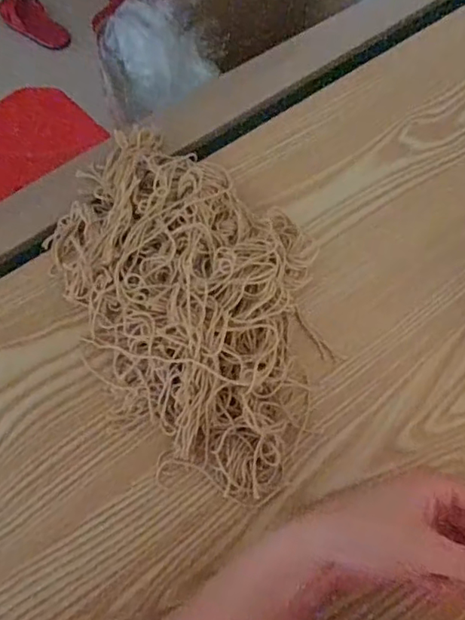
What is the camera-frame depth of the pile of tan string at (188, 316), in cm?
40.2
